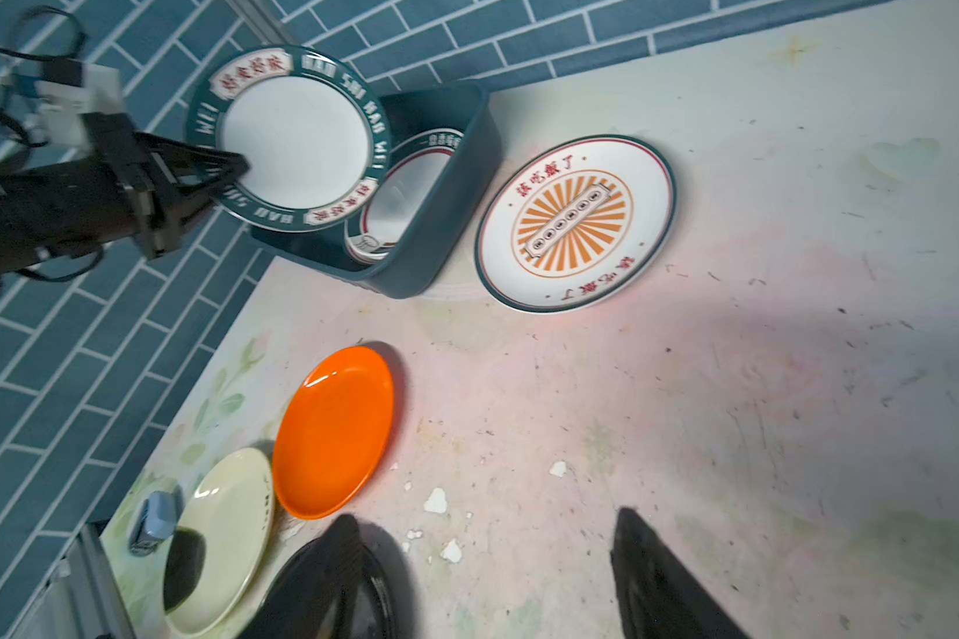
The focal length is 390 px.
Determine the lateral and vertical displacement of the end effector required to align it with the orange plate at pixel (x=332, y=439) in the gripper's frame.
14.0 centimetres left and 19.3 centimetres down

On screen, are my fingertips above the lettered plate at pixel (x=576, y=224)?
no

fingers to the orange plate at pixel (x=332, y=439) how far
32.9 centimetres

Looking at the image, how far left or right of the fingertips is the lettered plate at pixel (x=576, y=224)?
9.3 centimetres right

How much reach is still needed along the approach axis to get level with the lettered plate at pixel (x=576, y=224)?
28.7 centimetres

